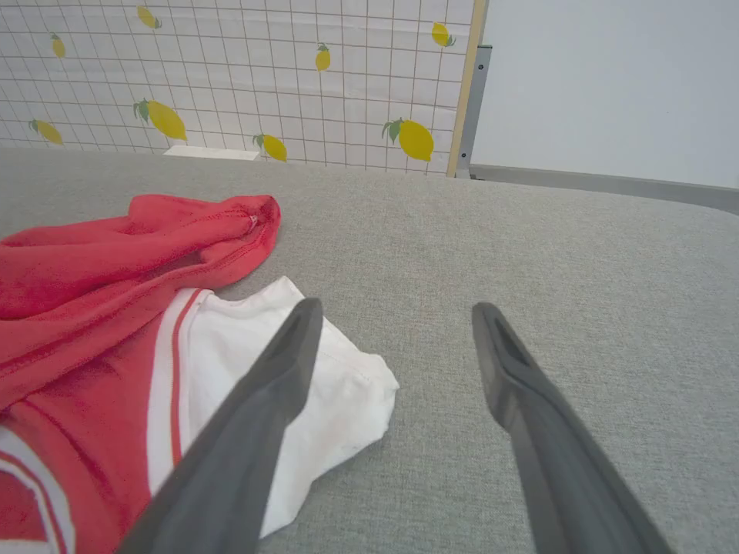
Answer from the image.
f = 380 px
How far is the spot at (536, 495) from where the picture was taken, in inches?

2.6 in.

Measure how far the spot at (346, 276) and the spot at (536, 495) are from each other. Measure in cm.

20.5 cm.

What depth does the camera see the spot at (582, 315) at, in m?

0.243 m.

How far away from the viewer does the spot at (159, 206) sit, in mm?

269 mm.

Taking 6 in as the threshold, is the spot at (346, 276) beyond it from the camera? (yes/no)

Yes.

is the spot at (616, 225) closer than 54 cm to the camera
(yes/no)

Yes.

